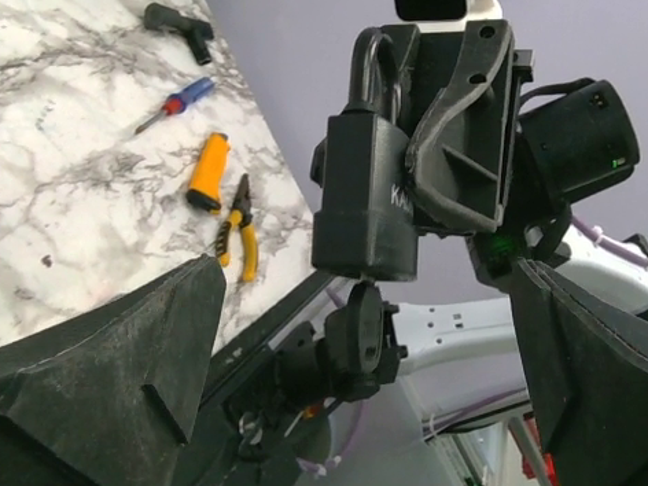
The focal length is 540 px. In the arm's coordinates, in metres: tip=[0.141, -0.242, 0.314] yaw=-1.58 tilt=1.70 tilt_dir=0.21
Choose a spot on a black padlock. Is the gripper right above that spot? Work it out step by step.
Black padlock: at (365, 238)
Spot straight below the gripper: (364, 273)
Gap right in the picture ≈ -0.004 m
Gap up in the picture ≈ 0.009 m
Picture right, in the arm's axes = (cos(yaw), sin(yaw)) = (cos(-1.58), sin(-1.58)) = (-0.009, -1.000)
Picture up, in the arm's axes = (-sin(yaw), cos(yaw)) = (1.000, -0.009)
Move = gap right × picture right + gap up × picture up = -0.004 × (-0.009, -1.000) + 0.009 × (1.000, -0.009) = (0.009, 0.004) m
New position = tip + move = (0.141, -0.242) + (0.009, 0.004) = (0.150, -0.238) m
Distance to move = √(0.009² + 0.004²) = 0.010 m
Lined up (within 0.02 m)? 0.010 < 0.02, so yes
